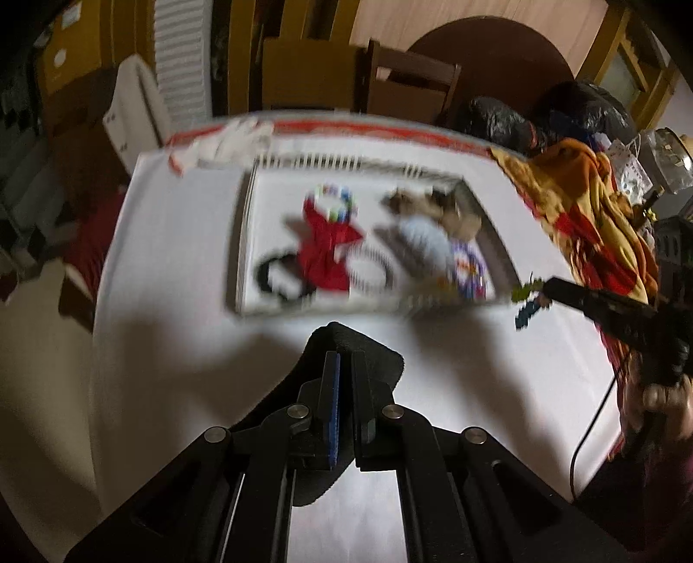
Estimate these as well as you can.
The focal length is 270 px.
camera range to pixel [168, 326]	22.0 cm.
pixel [225, 377] to pixel [446, 126] straight line	114.0 cm.
depth reading for pixel [267, 252]	28.2 cm.
